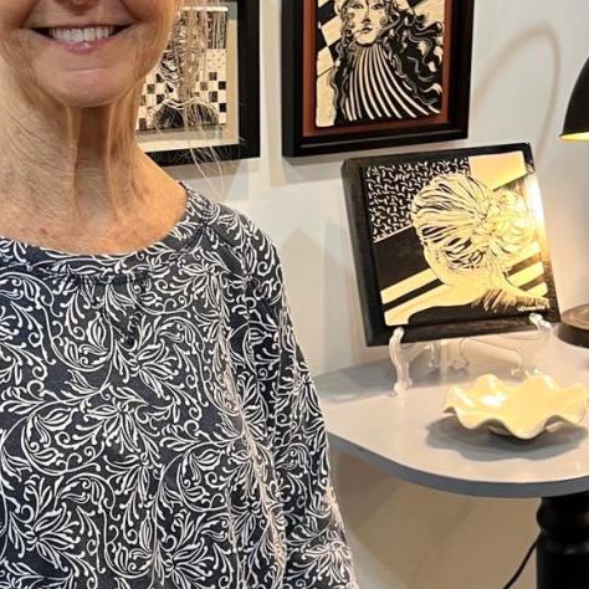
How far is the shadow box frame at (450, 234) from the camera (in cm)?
187.6
